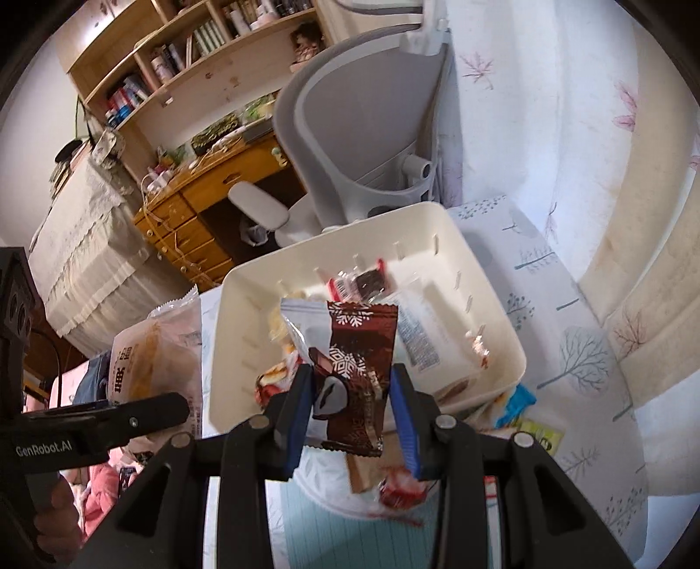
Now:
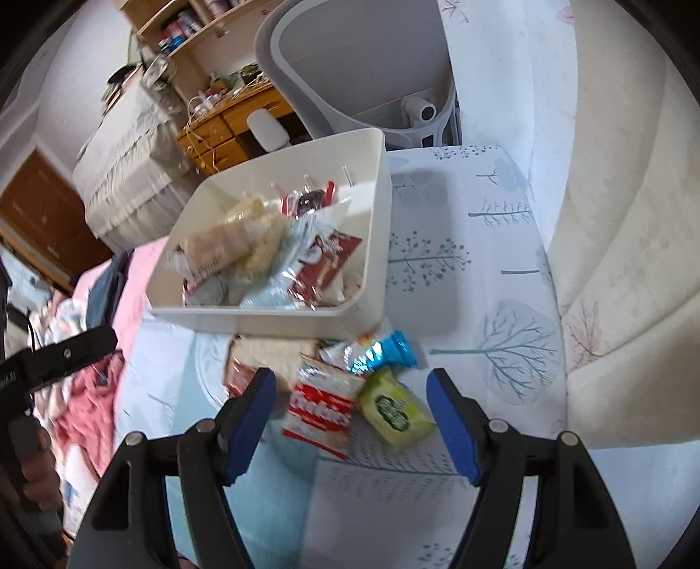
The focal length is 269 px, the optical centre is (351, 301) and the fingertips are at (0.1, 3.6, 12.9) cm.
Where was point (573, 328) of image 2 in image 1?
[620, 332]
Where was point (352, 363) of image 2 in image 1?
[497, 421]
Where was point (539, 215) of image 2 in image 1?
[565, 254]
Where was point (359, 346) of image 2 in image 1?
[497, 405]
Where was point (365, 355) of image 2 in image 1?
[505, 410]
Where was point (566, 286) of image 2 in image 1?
[606, 304]
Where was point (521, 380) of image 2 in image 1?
[596, 380]
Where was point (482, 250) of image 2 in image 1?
[537, 296]
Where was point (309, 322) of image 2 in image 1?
[472, 404]
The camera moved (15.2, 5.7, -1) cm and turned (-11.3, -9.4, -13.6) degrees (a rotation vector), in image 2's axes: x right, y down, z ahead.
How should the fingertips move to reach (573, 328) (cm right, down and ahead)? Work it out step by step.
Match in image 1: (620, 332)
Lens distortion: too large to triangulate
Depth ≈ 16.2 cm
Right of the camera ≈ 18.1 cm
Down from the camera ≈ 2.2 cm
Offset = (right, down, depth) − fingertips = (18.1, 2.2, 16.2) − (0.1, 3.6, 12.9) = (18.0, -1.4, 3.3) cm
Between the fingers? no
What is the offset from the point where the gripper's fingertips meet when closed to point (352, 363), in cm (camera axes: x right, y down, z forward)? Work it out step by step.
Match in image 1: (497, 421)
Lens distortion: too large to triangulate
Depth ≈ 22.7 cm
Right of the camera ≈ 0.1 cm
Down from the camera ≈ 5.4 cm
Offset = (right, down, depth) − fingertips = (0.1, 5.4, 22.7) − (0.1, 3.6, 12.9) = (0.0, 1.8, 9.8) cm
Between the fingers? no
